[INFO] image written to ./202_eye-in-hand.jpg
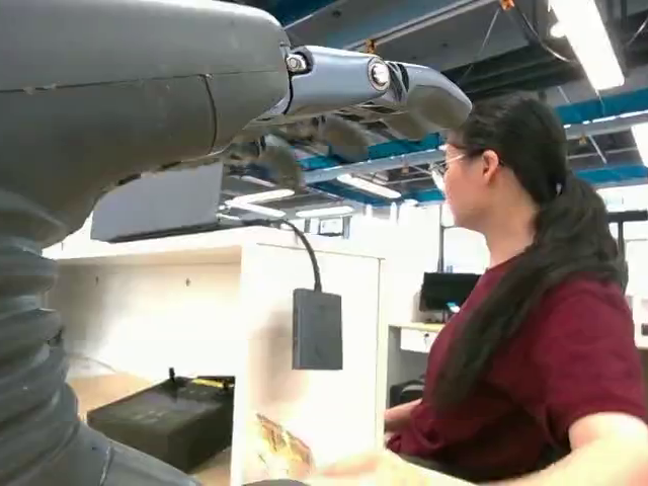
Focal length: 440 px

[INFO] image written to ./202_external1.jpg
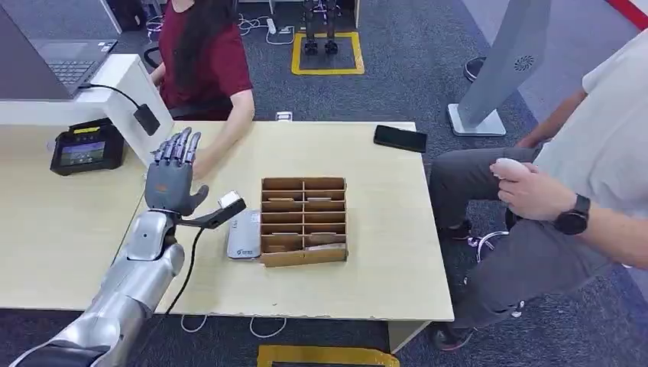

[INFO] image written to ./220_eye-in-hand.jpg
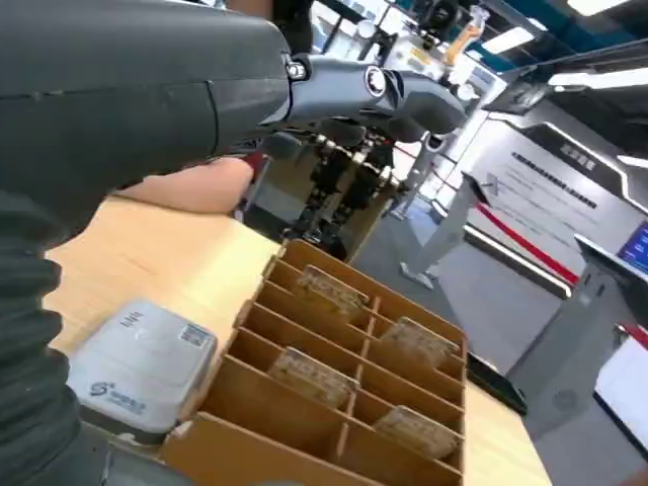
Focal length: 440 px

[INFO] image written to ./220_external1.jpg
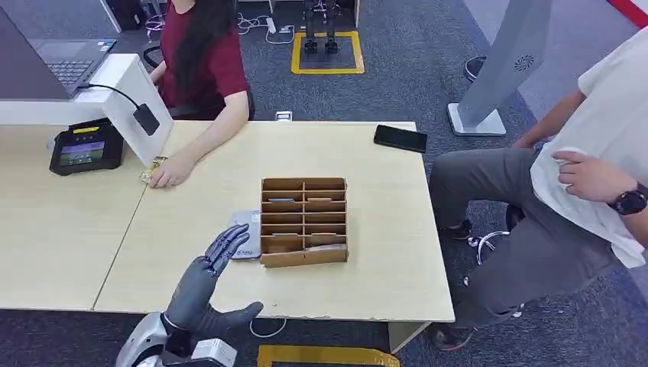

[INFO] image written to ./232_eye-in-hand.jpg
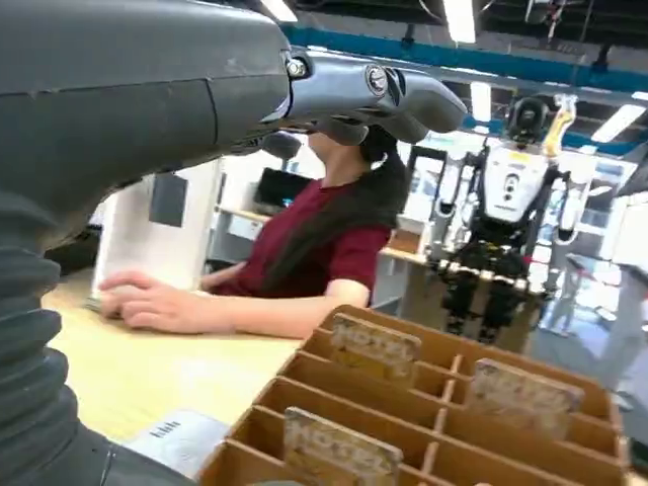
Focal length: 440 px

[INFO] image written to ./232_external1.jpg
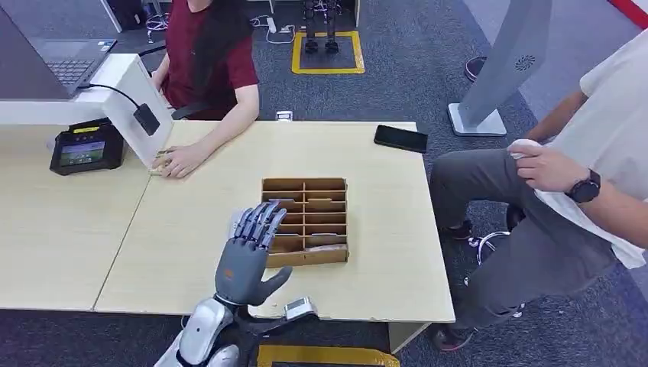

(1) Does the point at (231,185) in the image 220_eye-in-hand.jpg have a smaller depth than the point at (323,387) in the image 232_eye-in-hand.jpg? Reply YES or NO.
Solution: NO
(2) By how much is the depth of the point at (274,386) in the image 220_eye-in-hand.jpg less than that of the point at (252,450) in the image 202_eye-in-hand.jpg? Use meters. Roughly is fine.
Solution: 0.09 metres
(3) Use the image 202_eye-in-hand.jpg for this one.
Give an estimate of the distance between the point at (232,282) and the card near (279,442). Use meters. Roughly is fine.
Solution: about 0.38 metres
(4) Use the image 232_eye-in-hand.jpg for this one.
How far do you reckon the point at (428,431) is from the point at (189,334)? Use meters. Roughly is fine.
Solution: about 0.43 metres
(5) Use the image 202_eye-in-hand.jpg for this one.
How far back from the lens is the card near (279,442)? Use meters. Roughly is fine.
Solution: about 0.40 metres
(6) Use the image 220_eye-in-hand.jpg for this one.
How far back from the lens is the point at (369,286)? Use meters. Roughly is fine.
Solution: about 0.42 metres
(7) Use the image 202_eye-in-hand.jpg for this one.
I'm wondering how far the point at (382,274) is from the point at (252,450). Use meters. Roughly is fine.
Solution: about 0.23 metres
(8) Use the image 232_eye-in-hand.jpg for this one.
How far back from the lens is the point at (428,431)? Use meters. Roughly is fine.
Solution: about 0.23 metres
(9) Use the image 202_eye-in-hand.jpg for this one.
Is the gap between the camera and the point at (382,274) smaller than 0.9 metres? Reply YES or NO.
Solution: YES
